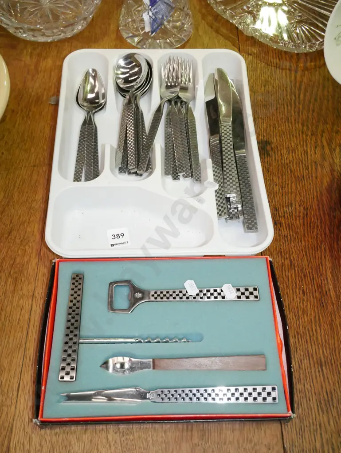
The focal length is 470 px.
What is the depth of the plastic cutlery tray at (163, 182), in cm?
60.8
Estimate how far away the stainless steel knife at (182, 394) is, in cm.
45.1
